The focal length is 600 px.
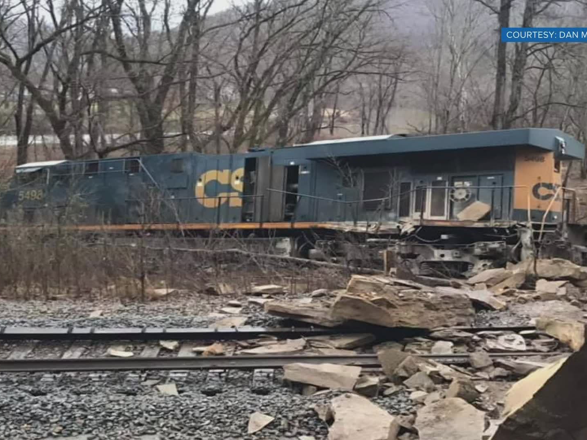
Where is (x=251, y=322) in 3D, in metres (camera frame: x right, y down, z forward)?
(-0.54, 1.32, 7.66)

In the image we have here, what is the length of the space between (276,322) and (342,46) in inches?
904

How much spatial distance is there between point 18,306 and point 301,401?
636 centimetres

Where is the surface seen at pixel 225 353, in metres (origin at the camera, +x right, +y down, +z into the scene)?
(-0.74, 1.45, 6.50)

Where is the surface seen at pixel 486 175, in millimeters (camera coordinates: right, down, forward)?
(4272, -991, 13483)

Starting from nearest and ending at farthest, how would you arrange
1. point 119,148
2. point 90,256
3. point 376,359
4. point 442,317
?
point 376,359 → point 442,317 → point 90,256 → point 119,148

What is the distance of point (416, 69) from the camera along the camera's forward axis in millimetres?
34896

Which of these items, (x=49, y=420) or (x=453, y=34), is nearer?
(x=49, y=420)

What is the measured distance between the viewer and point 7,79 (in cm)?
2885

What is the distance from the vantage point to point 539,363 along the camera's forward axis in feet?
18.1

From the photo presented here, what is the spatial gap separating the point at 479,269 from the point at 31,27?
2414cm

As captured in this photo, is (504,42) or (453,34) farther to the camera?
(453,34)

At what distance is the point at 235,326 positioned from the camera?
7.48 m

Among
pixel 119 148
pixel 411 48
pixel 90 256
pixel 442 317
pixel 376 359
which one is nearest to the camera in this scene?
pixel 376 359

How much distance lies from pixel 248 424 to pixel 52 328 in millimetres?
3744

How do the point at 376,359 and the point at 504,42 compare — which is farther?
the point at 504,42

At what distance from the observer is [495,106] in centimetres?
2689

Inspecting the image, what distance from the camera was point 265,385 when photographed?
5431mm

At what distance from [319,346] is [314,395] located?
174 cm

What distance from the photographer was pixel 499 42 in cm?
2750

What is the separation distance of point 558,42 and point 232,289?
2286 centimetres

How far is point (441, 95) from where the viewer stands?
42.6 m

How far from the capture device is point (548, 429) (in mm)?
2752
